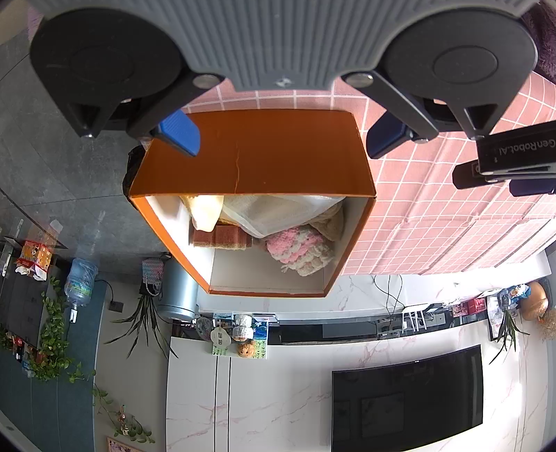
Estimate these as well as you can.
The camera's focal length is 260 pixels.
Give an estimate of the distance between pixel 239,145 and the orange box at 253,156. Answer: 2.0 cm
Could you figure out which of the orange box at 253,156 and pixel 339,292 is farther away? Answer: pixel 339,292
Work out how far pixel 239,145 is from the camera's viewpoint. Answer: 22.9 cm
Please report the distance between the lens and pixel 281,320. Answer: 175.6 cm
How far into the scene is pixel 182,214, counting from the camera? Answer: 33.7 cm
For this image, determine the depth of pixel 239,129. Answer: 24.3 cm
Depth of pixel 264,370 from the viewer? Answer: 160.4 cm
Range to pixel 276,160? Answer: 21.9 cm
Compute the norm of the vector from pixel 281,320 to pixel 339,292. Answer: 46.7 cm
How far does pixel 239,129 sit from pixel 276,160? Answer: 5.9 cm
